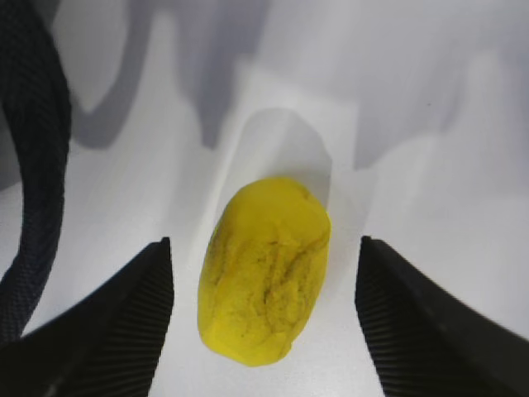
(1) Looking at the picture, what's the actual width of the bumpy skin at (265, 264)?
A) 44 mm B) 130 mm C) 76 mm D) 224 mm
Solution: A
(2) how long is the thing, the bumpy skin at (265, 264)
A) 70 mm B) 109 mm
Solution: A
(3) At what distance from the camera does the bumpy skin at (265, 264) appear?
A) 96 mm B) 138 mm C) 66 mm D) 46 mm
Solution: B
